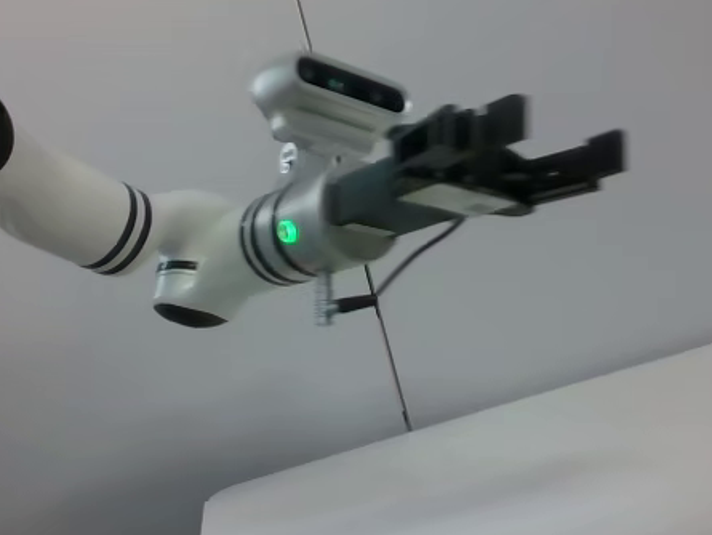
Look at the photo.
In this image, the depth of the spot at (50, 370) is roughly 34 in.
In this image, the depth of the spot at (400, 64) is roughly 34 in.
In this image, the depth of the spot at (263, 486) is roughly 33 in.
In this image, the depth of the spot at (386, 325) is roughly 35 in.
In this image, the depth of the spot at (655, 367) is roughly 35 in.
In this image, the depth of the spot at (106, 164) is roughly 33 in.
